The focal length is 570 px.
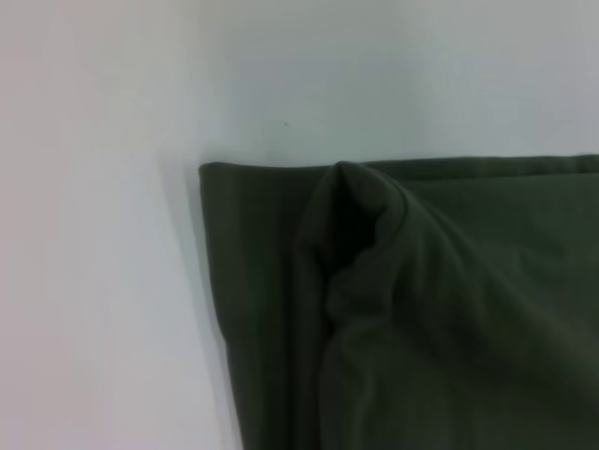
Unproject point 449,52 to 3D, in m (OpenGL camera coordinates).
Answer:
(0.080, 0.089, -0.292)

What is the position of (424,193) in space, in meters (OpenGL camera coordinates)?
(0.059, 0.016, -0.255)

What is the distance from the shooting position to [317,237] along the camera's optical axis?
0.674 feet

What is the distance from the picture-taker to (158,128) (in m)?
0.212

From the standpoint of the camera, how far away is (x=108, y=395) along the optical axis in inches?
7.07

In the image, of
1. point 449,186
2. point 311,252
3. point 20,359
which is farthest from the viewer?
point 449,186

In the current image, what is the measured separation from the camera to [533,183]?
28.7 centimetres

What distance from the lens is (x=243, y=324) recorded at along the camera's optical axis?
0.202 m

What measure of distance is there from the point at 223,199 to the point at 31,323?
0.076 metres

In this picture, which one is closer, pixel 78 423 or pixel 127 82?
pixel 78 423

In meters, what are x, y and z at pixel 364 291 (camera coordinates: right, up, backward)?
(0.025, -0.022, -0.196)

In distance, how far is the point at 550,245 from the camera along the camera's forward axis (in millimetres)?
280

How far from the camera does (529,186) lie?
0.285 meters

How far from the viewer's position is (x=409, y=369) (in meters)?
0.218

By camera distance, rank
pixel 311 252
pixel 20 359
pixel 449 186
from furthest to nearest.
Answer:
pixel 449 186 > pixel 311 252 > pixel 20 359

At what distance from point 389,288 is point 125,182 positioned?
0.324ft

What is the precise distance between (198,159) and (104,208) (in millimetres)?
40

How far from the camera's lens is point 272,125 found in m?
0.234

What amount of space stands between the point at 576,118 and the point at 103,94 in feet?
0.840

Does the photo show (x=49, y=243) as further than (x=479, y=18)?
No

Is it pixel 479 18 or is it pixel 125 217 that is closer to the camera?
pixel 125 217

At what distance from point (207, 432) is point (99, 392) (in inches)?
1.48
